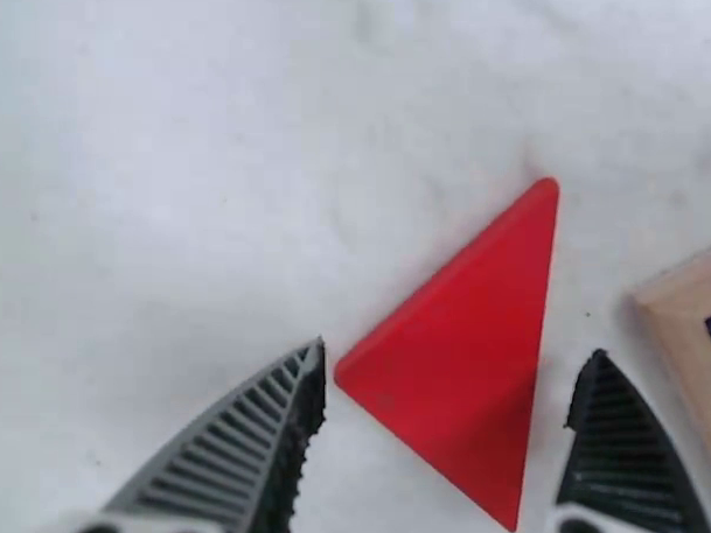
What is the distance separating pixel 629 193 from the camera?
0.397 ft

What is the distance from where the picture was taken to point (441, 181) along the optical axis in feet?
0.389

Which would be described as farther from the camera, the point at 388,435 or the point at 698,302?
the point at 388,435

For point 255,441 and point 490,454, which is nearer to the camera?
point 255,441

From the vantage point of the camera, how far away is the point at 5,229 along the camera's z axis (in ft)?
0.389

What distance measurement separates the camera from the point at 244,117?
113 millimetres

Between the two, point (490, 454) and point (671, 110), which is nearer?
point (671, 110)

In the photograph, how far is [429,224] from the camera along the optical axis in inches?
4.77

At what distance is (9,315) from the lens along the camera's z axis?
124mm

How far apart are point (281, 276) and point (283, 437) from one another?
1.51 inches

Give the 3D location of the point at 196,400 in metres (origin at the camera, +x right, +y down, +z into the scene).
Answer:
(-0.041, 0.034, 0.136)

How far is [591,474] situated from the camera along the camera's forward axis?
0.298 feet

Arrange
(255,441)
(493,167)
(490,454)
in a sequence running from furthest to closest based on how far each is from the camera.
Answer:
(490,454)
(493,167)
(255,441)

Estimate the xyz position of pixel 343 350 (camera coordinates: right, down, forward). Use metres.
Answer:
(-0.003, 0.021, 0.131)

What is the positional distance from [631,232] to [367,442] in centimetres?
8.3

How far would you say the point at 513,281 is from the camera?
0.399 feet

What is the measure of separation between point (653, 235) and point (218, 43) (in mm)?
105

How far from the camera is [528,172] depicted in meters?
0.119

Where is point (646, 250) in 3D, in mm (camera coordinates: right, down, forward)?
(68, -4, 125)

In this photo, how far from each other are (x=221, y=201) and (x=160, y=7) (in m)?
0.041

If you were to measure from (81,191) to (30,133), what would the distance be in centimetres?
1.6

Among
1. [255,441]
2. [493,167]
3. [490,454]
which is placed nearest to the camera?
[255,441]
